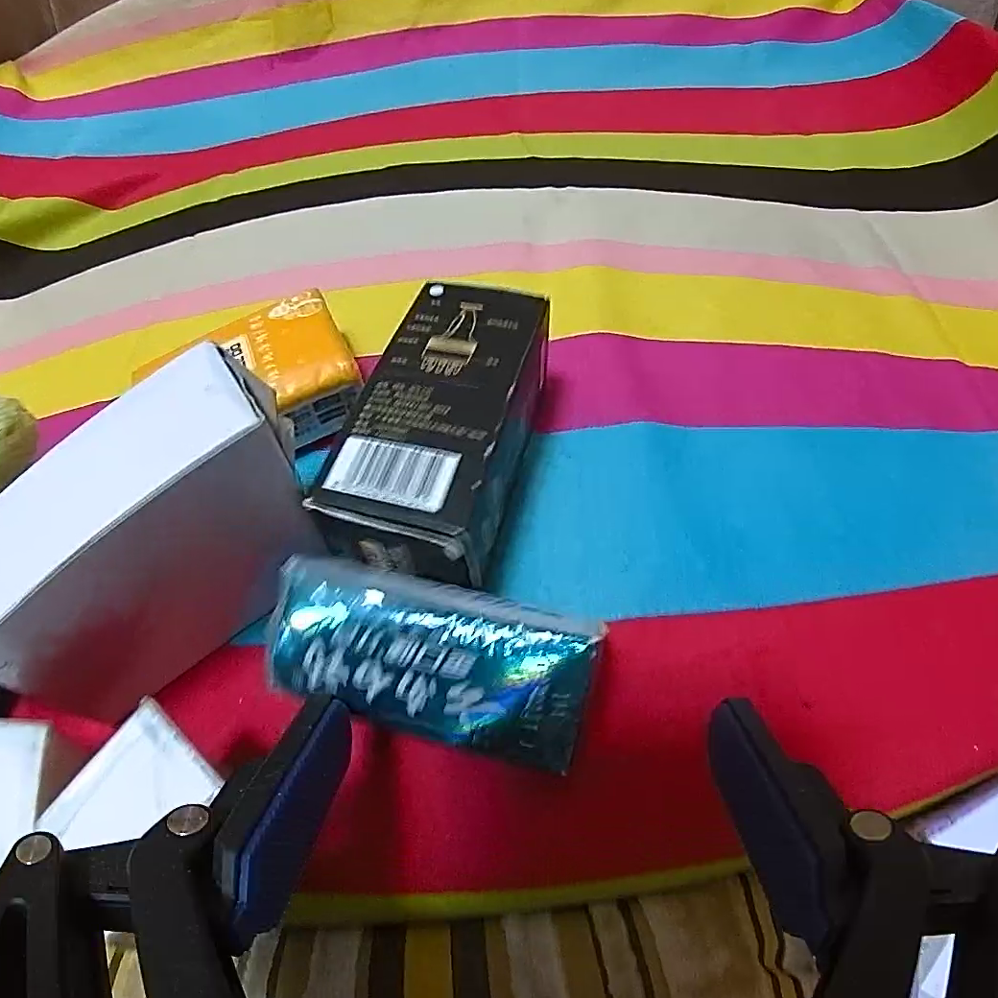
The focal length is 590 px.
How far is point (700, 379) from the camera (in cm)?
19.4
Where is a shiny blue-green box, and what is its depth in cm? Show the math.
Position in the image: (432, 663)
Opposite edges: (408, 732), (448, 585)
Size in pixels = sqrt((448 - 408)^2 + (732 - 585)^2) = 152 px
Real size: about 3.2 cm
Depth = focal length * real size / size in pixels = 590 * 3.2 / 152 = 12.4 cm
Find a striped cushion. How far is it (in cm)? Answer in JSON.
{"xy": [536, 983], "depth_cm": 10.0}
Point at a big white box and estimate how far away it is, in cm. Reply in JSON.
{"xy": [133, 523], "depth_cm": 9.4}
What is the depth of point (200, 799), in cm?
8.8
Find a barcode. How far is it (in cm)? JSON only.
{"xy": [394, 475], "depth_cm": 12.6}
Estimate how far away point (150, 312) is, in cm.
22.0
